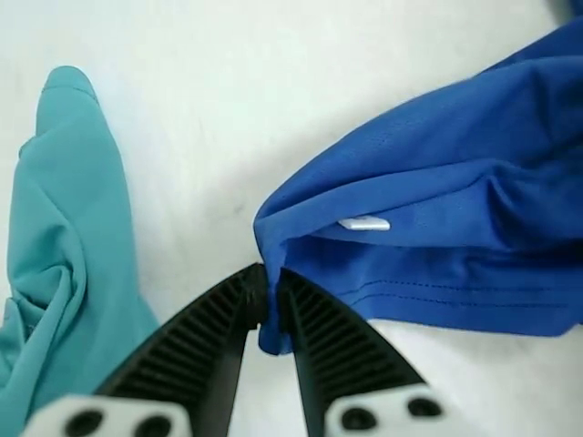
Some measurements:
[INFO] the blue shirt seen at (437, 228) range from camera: 15.7 cm
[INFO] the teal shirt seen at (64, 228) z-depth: 18.4 cm
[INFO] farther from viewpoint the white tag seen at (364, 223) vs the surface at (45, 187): the surface at (45, 187)
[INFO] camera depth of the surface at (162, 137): 22.5 cm
